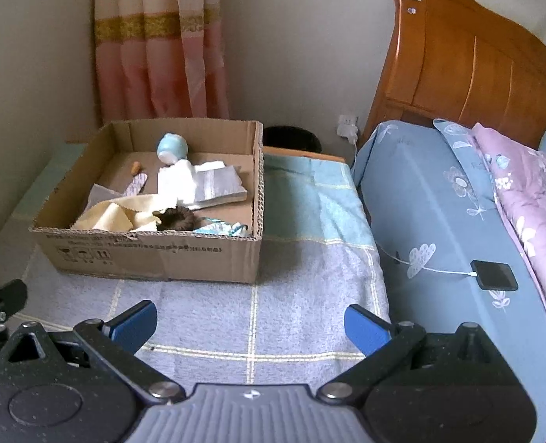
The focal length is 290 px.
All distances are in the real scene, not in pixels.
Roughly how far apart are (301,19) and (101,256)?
1.05 metres

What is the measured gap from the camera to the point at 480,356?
2.64 inches

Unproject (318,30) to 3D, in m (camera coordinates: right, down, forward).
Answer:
(0.185, -0.726, 0.930)

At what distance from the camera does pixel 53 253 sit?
261 mm

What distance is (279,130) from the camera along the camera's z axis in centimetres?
118.8

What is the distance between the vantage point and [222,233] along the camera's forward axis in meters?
0.32

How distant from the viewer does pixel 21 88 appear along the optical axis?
0.33m

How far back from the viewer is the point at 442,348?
74mm

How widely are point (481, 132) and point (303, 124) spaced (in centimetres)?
73.9

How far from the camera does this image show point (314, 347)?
27.7 cm

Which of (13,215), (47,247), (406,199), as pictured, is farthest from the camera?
(406,199)

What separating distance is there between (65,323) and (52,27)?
0.57 meters

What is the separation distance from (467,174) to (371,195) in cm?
37.2

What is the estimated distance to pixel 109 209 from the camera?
0.30 metres

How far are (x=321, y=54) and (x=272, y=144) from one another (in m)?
0.44

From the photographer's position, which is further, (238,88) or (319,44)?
(238,88)

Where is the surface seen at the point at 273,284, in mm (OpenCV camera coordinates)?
(1, 71, 327)

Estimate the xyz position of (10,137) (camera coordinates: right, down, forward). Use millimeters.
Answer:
(-442, -153, 331)

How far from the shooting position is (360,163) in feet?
3.67

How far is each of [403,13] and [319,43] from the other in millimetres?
351

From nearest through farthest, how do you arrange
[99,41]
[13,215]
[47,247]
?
[47,247]
[13,215]
[99,41]

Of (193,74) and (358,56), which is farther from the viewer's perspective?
(358,56)

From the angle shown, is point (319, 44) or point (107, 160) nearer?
point (107, 160)
